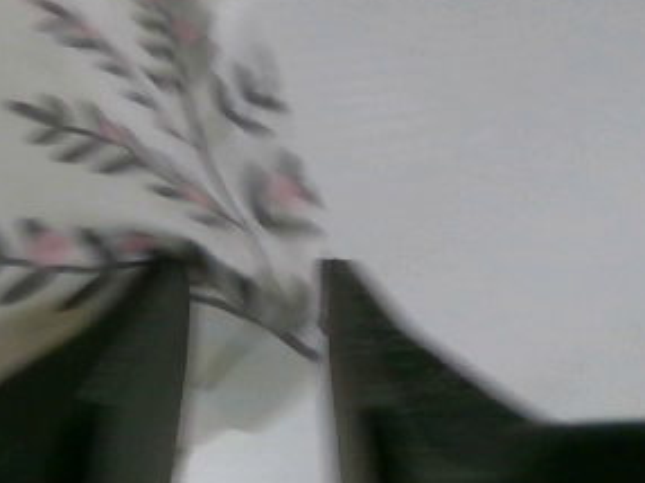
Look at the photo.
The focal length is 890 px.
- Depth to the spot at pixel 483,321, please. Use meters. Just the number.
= 0.330
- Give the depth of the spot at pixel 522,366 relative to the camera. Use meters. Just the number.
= 0.346
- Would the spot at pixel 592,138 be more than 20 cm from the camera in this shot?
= yes
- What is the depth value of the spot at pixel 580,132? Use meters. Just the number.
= 0.360
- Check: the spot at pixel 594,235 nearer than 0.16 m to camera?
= no
